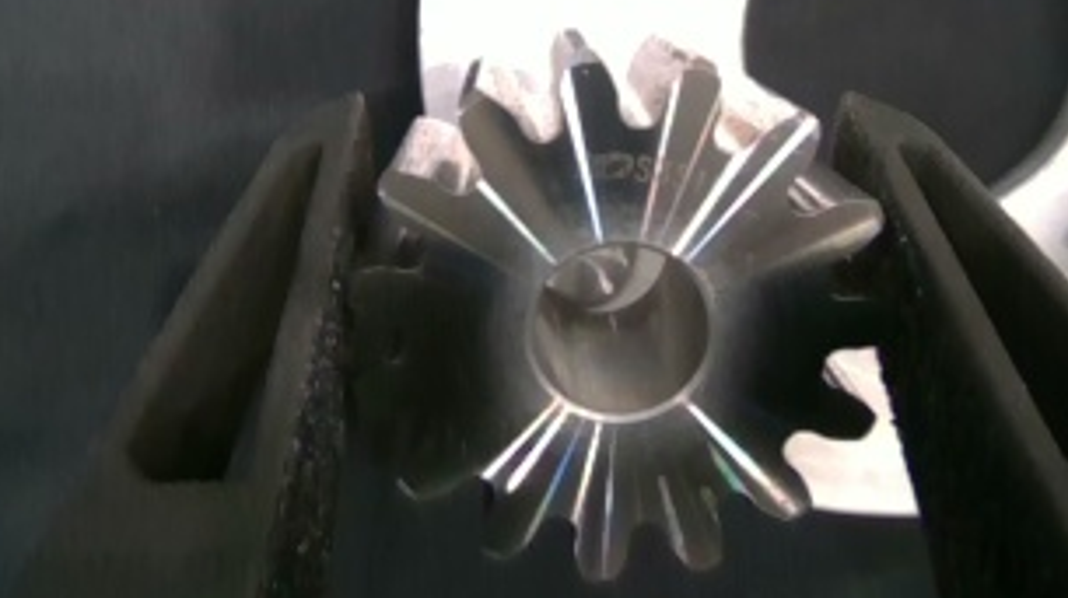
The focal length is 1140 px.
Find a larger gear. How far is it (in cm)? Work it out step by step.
Position in the image: (607, 309)
Endpoints: (561, 515), (674, 49)
Size in the image = √((674 - 561)² + (515 - 49)²) = 480 px
Physical size ≈ 4.4 cm
Distance from the camera = focal length × physical size / size in the image = 1140 × 4.4 / 480 = 10.4 cm
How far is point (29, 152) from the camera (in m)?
0.17
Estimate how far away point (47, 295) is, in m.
0.17
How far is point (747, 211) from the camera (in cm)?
10.1
